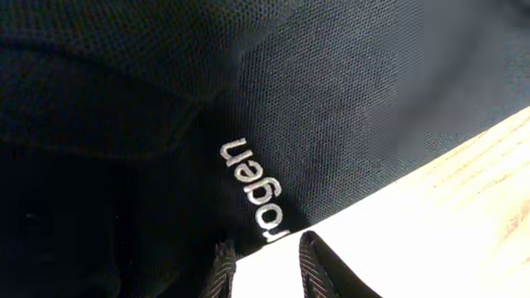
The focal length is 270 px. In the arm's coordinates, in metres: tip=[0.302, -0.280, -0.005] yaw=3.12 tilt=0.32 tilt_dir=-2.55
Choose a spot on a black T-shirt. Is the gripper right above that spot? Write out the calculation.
Black T-shirt: at (210, 118)
Going straight down, the gripper lands at: (264, 243)
Gap right in the picture: about -0.016 m
Gap up in the picture: about 0.045 m
Picture right, in the arm's axes = (cos(yaw), sin(yaw)) = (cos(3.12), sin(3.12)) = (-1.000, 0.022)
Picture up, in the arm's axes = (-sin(yaw), cos(yaw)) = (-0.022, -1.000)
Move = gap right * picture right + gap up * picture up = -0.016 * (-1.000, 0.022) + 0.045 * (-0.022, -1.000) = (0.015, -0.045) m
Target = tip + move = (0.302, -0.280) + (0.015, -0.045) = (0.317, -0.325) m
Distance to move = sqrt(0.015^2 + (-0.045)^2) = 0.047 m
Lined up (within 0.02 m)? 0.047 >= 0.02, so no
